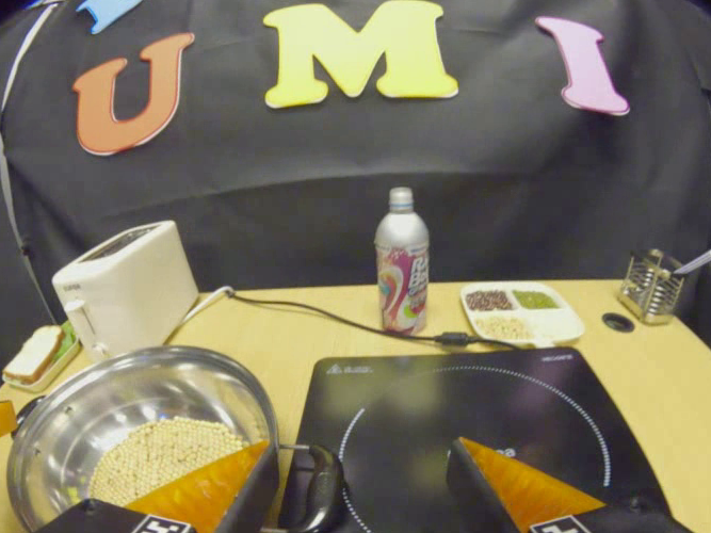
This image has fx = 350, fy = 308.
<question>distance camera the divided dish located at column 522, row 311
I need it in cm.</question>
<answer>44.2 centimeters</answer>
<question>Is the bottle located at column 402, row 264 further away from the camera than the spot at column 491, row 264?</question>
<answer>No</answer>
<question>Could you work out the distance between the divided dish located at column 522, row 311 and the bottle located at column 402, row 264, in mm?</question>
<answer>199 millimeters</answer>
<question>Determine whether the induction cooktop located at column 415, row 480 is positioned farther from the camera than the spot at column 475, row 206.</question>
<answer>No</answer>
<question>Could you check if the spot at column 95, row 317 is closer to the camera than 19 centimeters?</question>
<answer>No</answer>
